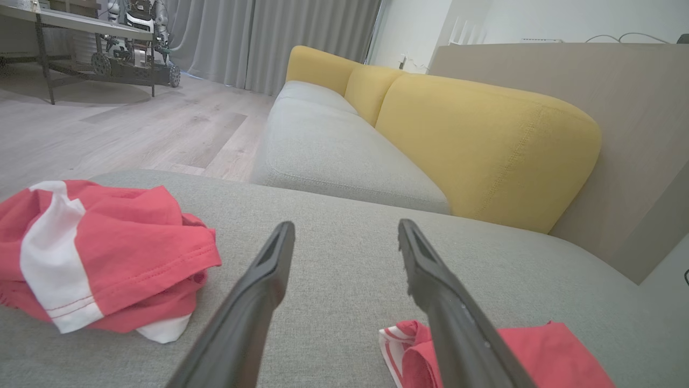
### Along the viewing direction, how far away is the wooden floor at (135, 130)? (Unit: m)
The camera is 1.411 m from the wooden floor at (135, 130).

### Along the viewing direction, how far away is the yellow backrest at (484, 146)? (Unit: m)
The camera is 0.749 m from the yellow backrest at (484, 146).

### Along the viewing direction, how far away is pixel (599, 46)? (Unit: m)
The camera is 0.763 m from pixel (599, 46).

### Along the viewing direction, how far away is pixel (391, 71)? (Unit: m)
The camera is 1.734 m from pixel (391, 71).

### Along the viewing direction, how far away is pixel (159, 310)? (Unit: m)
The camera is 0.185 m from pixel (159, 310).

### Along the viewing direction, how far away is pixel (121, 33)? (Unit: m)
The camera is 1.501 m from pixel (121, 33).

